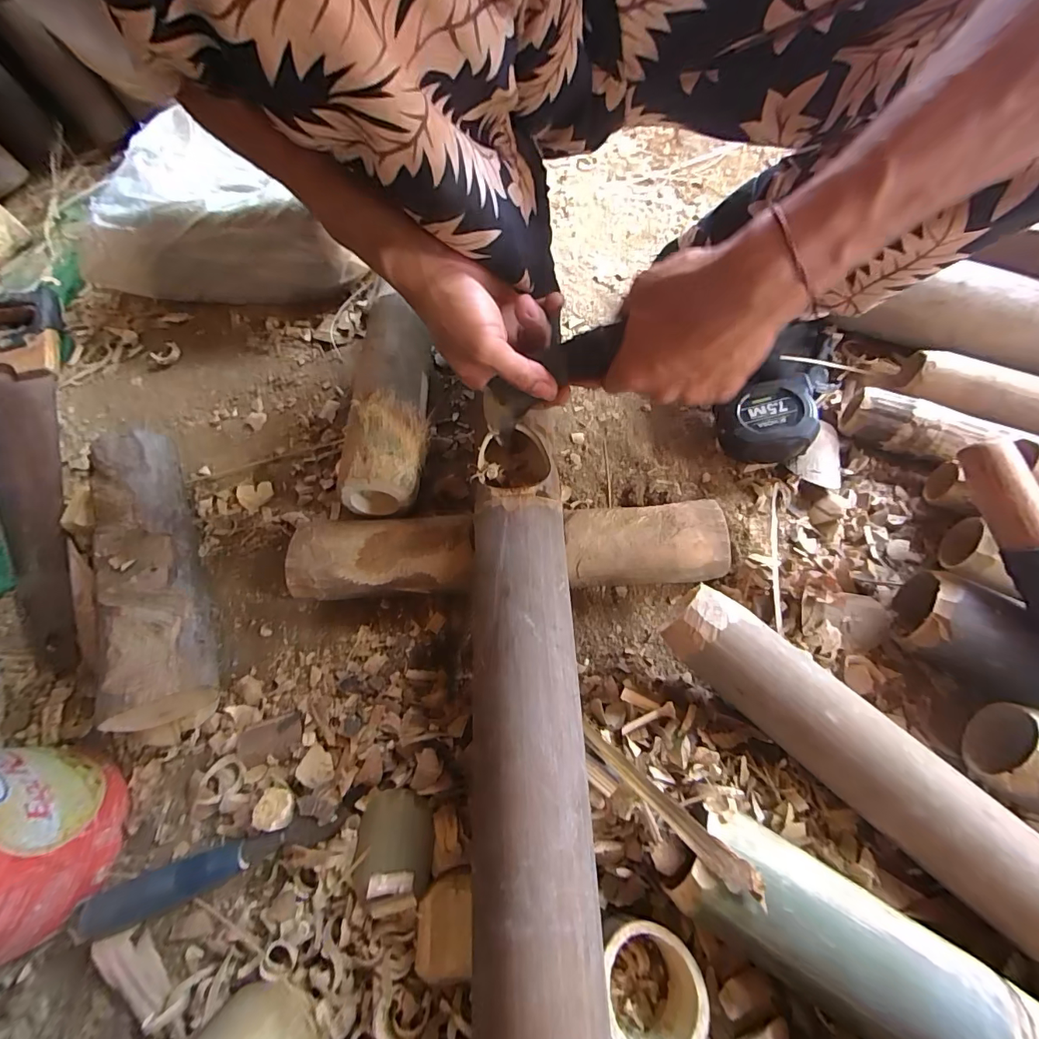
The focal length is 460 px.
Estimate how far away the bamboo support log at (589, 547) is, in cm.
40.4
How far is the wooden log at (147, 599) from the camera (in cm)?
40.5
